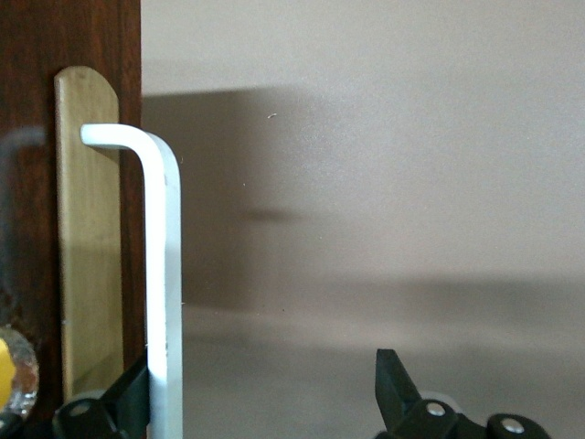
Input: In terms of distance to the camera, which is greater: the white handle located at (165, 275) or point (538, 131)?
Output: point (538, 131)
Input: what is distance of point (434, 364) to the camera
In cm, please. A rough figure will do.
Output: approx. 25 centimeters
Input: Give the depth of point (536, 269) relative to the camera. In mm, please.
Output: approx. 234 millimeters
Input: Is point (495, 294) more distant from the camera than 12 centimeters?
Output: yep
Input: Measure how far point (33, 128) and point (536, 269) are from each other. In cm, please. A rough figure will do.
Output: approx. 28 centimeters
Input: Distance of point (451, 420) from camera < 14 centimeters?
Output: yep
